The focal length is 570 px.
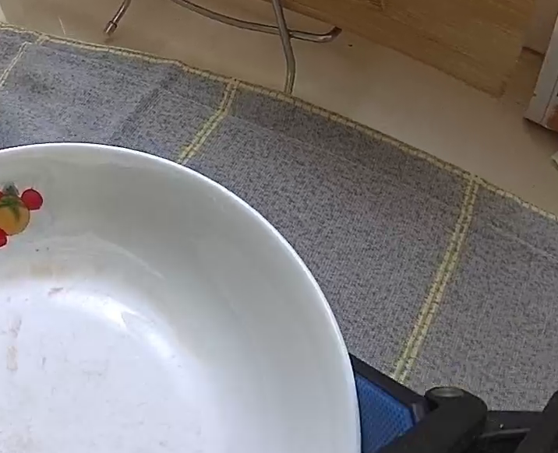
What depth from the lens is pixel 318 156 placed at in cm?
29.9

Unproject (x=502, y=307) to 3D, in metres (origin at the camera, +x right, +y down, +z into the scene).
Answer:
(0.101, 0.036, 0.250)

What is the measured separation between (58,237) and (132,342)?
0.116 feet

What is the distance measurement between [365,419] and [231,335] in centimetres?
4.0

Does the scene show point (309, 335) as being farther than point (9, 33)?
No

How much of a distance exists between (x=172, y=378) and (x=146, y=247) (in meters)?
0.03

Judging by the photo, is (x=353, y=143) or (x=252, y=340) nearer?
(x=252, y=340)

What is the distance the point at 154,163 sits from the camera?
13.8 centimetres

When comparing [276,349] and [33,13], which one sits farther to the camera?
[33,13]

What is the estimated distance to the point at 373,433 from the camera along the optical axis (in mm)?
102

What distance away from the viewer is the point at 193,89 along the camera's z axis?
330 millimetres

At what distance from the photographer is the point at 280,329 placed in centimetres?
12.2

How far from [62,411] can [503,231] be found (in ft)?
0.72

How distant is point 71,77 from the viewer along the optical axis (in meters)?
0.34

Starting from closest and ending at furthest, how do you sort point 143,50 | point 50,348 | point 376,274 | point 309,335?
point 309,335
point 50,348
point 376,274
point 143,50

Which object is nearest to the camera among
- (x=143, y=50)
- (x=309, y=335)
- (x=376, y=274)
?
(x=309, y=335)

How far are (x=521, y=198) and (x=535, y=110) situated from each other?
0.06 m

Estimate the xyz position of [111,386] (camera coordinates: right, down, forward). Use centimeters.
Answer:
(-3.9, 3.9, 13.3)

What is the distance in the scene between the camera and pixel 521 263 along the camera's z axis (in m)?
0.26

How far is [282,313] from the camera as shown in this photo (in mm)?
122

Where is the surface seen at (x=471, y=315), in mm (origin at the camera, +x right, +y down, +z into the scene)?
(86, 38, 248)

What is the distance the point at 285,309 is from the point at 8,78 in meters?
0.30

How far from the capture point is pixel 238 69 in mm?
339
